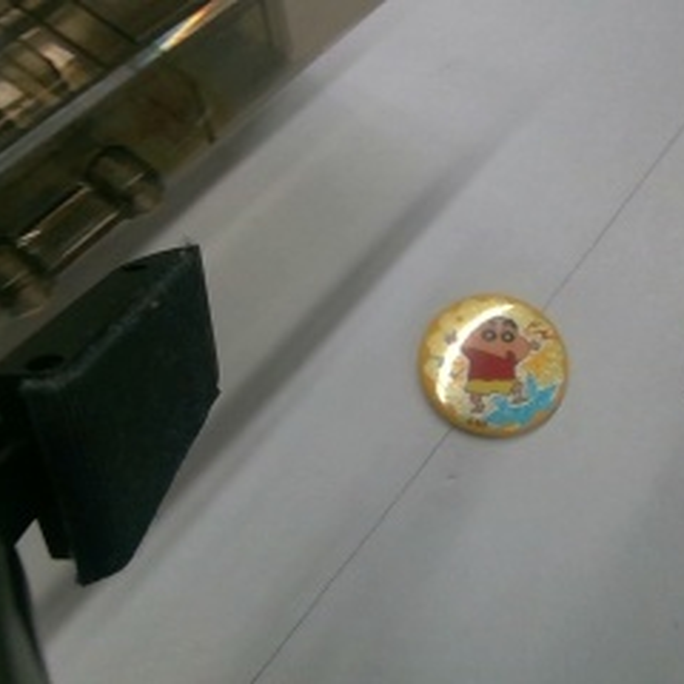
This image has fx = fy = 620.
(1) 3.4 inches of clearance, enough for the round cartoon badge?
(A) No
(B) Yes
Solution: (B) Yes
(2) From the camera, how far is the round cartoon badge?
(A) 7.2 inches
(B) 13.1 inches
Solution: (A) 7.2 inches
